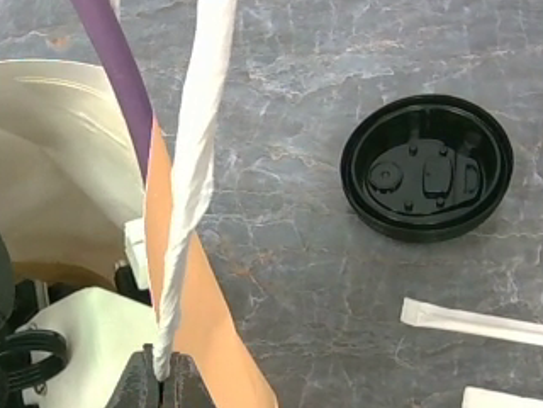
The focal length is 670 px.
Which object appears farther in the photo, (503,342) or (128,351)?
(503,342)

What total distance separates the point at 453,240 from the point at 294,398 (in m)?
0.13

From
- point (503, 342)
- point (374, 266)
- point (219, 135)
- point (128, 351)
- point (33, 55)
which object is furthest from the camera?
point (33, 55)

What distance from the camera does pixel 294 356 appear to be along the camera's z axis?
390 mm

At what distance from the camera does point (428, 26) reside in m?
0.47

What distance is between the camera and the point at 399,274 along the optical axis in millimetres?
400

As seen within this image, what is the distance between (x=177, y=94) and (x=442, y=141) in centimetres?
18.7

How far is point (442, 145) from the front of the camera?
0.42 metres

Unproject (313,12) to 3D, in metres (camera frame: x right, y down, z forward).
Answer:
(0.027, -0.133, 0.493)

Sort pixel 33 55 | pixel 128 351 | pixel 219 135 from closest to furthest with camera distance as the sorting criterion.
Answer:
pixel 128 351 → pixel 219 135 → pixel 33 55

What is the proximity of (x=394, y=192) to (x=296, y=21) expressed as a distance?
158 mm

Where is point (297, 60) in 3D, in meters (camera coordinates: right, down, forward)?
(0.016, -0.098, 0.478)

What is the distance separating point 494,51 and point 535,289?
6.17 inches

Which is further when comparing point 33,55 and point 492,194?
point 33,55

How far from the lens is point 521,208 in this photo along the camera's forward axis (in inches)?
15.88

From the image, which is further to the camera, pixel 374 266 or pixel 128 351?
pixel 374 266

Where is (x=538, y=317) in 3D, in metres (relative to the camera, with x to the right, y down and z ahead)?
(0.142, 0.062, 0.375)

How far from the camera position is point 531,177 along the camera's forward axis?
41.0 centimetres

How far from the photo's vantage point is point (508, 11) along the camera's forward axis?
46.1 centimetres

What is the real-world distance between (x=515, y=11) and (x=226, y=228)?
8.99 inches

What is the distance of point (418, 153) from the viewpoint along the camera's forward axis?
16.48 inches

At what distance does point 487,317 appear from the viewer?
380mm

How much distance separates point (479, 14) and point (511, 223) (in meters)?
0.15
